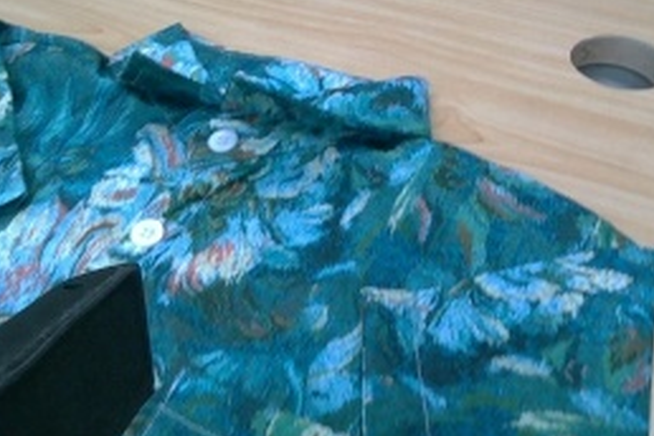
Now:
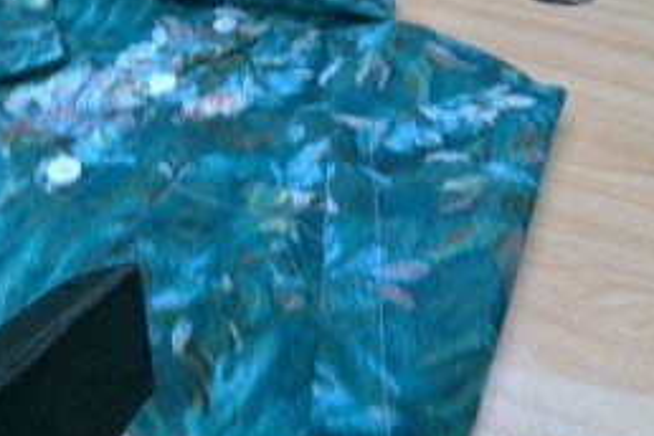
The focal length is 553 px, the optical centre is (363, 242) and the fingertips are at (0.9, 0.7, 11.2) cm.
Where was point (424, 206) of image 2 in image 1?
out of view
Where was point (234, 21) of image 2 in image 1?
[233, 136]
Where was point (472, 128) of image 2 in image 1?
[549, 319]
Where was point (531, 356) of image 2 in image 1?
out of view
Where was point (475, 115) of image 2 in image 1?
[551, 298]
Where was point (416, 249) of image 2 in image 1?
out of view
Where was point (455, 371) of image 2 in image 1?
out of view
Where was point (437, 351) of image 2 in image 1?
out of view
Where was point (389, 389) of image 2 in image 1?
out of view
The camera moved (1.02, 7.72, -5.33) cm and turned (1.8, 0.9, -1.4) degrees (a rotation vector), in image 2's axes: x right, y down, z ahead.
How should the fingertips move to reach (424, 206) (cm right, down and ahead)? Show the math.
In image 1: out of view, so can't triangulate
Estimated depth: about 20.2 cm
Right of the camera = (x - centre x) * depth / focal length = (424 - 363) * 20.2 / 553 = 2.2 cm
Down from the camera = (y - centre y) * depth / focal length = (206 - 242) * 20.2 / 553 = -1.3 cm
From the fingertips = (right, down, depth) - fingertips = (2.2, -1.3, 20.2) - (0.9, 0.7, 11.2) = (1.3, -2.0, 9.0) cm
Between the fingers? no
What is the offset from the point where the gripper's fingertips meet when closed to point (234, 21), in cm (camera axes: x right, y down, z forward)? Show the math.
In image 1: (233, 136)
Lens distortion: small
Without the rotation = (233, 136) rotated by (-1.8, -0.9, 1.4) degrees = (227, 150)
Disparity in y = 150 - 21 = 129 px
Pixels from centre = 150 - 242 = -92 px
Depth = (focal length * move down - pixels from centre * move ahead) / disparity = (553 * 7.72 - (-92) * (-5.33)) / 129 = (4269.16 - 490.36) / 129 = 3778.8 / 129 = 29.3 cm
Right of the camera = (x - centre x) * depth / focal length = (234 - 363) * 29.3 / 553 = -6.8 cm
Down from the camera = (y - centre y) * depth / focal length = (21 - 242) * 29.3 / 553 = -11.7 cm
From the fingertips = (right, down, depth) - fingertips = (-6.8, -11.7, 29.3) - (0.9, 0.7, 11.2) = (-7.7, -12.4, 18.1) cm
Between the fingers? no
